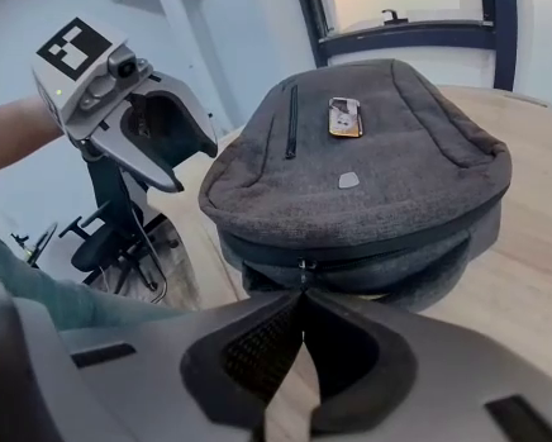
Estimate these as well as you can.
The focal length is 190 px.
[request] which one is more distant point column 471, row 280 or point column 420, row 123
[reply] Point column 420, row 123
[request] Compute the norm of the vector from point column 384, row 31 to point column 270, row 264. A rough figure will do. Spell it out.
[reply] One hundred one centimetres
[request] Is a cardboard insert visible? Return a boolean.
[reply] False
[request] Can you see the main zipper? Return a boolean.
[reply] True
